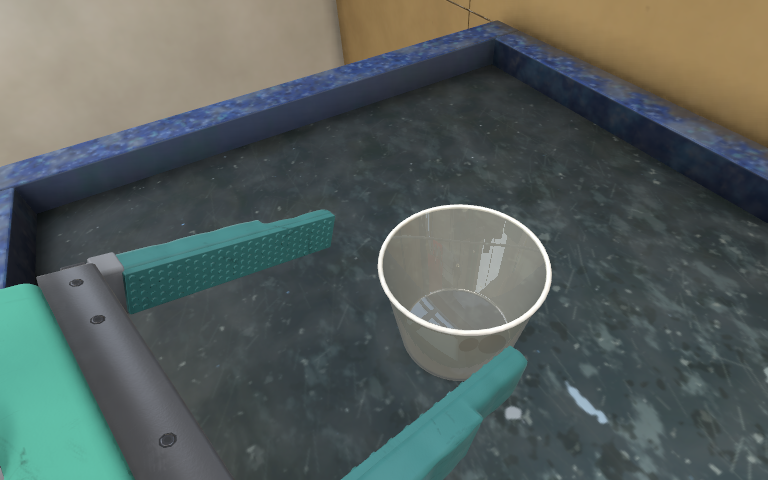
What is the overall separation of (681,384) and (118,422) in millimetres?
333

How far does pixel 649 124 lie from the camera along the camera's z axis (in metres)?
0.467

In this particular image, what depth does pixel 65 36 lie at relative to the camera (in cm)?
99.8

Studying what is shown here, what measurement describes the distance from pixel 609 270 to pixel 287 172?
0.338 meters

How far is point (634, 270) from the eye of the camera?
0.375 m

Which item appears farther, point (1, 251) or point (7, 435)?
point (1, 251)

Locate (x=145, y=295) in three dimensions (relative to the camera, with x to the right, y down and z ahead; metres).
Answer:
(-0.112, 0.026, 0.210)

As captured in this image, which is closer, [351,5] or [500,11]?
[500,11]

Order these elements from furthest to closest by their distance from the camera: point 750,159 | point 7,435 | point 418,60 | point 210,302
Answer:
point 418,60
point 750,159
point 210,302
point 7,435

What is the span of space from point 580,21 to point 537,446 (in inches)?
20.59

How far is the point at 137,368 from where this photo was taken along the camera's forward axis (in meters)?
0.146

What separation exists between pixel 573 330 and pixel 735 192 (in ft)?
0.750

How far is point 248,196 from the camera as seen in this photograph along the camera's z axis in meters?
0.476

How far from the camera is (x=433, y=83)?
0.623 metres

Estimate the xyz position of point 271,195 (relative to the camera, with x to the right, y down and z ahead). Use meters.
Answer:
(-0.119, -0.047, 0.474)

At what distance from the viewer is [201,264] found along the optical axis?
0.224m

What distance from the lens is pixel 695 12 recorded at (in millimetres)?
449

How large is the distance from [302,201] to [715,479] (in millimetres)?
389

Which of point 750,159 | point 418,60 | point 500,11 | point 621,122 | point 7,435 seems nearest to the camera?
point 7,435

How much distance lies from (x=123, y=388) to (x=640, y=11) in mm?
594

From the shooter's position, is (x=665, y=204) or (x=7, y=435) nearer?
(x=7, y=435)

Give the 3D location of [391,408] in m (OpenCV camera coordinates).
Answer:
(0.005, 0.115, 0.306)

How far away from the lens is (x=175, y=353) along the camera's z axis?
1.139ft
